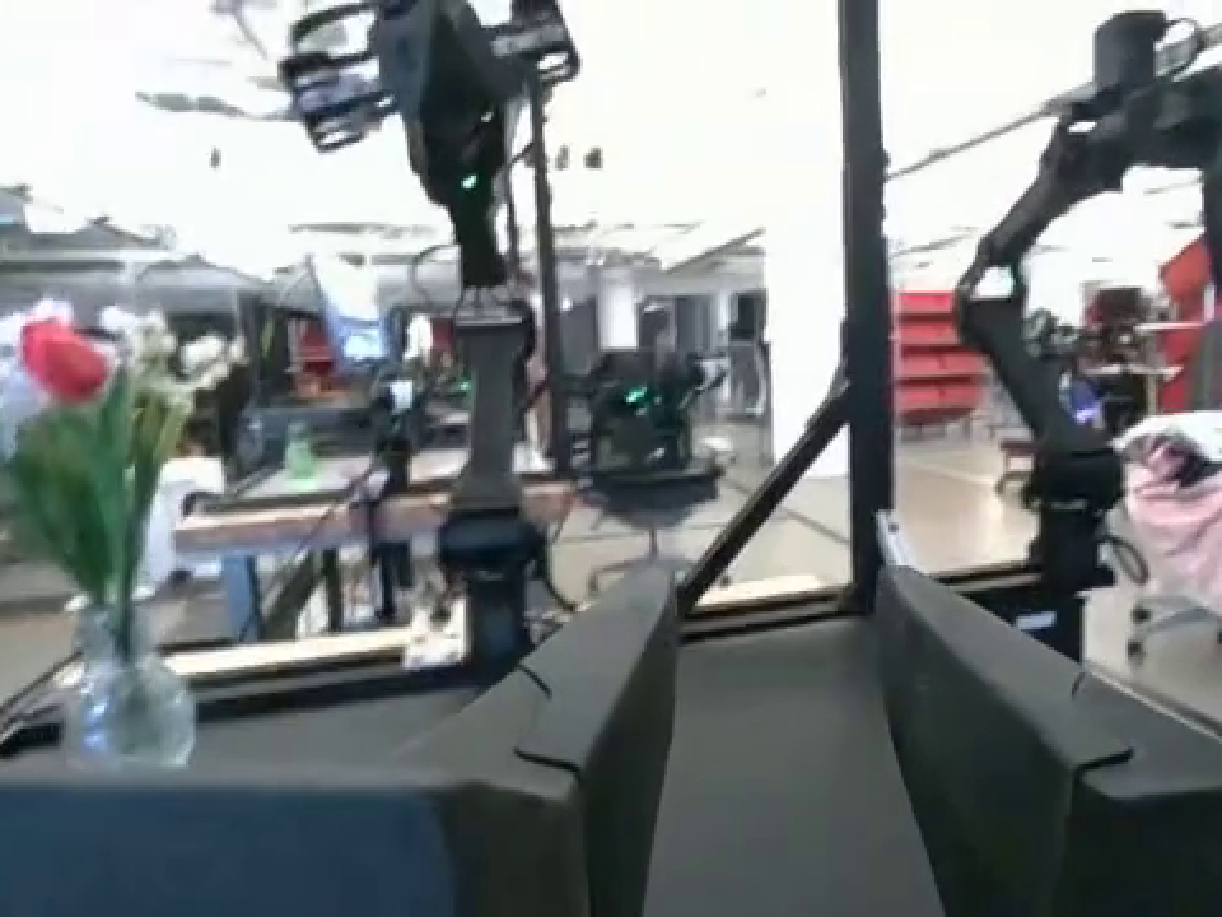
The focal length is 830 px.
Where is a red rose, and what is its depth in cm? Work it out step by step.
Pixel: (70, 368)
Endpoints: (37, 383), (82, 338)
Size in the image = sqrt((82 - 37)^2 + (383 - 338)^2) = 64 px
True size: about 3.4 cm
Depth = focal length * true size / size in the image = 830 * 3.4 / 64 = 44.1 cm
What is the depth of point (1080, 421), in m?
0.892
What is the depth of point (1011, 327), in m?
0.975
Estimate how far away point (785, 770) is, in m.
0.531
